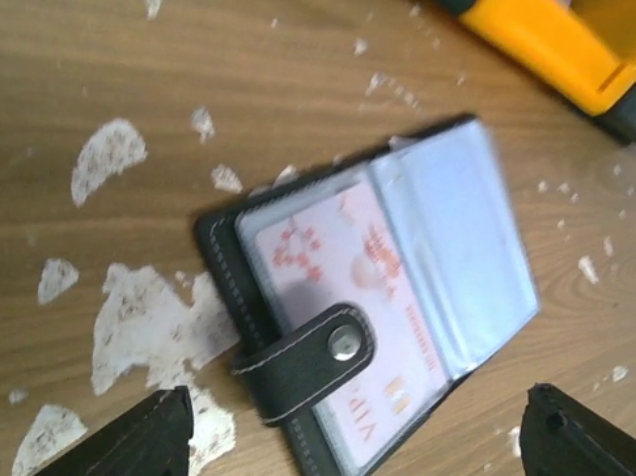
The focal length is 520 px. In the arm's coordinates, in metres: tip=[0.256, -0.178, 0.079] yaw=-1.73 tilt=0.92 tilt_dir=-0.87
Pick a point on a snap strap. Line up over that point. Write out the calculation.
Snap strap: at (327, 355)
Going straight down, the gripper lands at: (197, 393)
Error right in the picture ≈ 0.028 m
Error up in the picture ≈ 0.012 m
Picture right, in the arm's axes = (cos(yaw), sin(yaw)) = (cos(-1.73), sin(-1.73)) = (-0.159, -0.987)
Picture up, in the arm's axes = (-sin(yaw), cos(yaw)) = (0.987, -0.159)
Move = error right × picture right + error up × picture up = 0.028 × (-0.159, -0.987) + 0.012 × (0.987, -0.159) = (0.007, -0.030) m
Target = tip + move = (0.256, -0.178) + (0.007, -0.030) = (0.263, -0.208) m
Length of the move = √(0.007² + (-0.030)²) = 0.031 m
Lined up to begin with (within 0.02 m)? 0.031 ≥ 0.02, so no
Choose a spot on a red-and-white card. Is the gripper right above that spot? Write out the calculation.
Red-and-white card: at (327, 258)
Going straight down, the gripper lands at: (197, 393)
Error right in the picture ≈ 0.040 m
Error up in the picture ≈ 0.043 m
Picture right, in the arm's axes = (cos(yaw), sin(yaw)) = (cos(-1.73), sin(-1.73)) = (-0.159, -0.987)
Picture up, in the arm's axes = (-sin(yaw), cos(yaw)) = (0.987, -0.159)
Move = error right × picture right + error up × picture up = 0.040 × (-0.159, -0.987) + 0.043 × (0.987, -0.159) = (0.036, -0.046) m
Target = tip + move = (0.256, -0.178) + (0.036, -0.046) = (0.292, -0.224) m
Length of the move = √(0.036² + (-0.046)²) = 0.058 m
Lined up (within 0.02 m)? 0.058 ≥ 0.02, so no
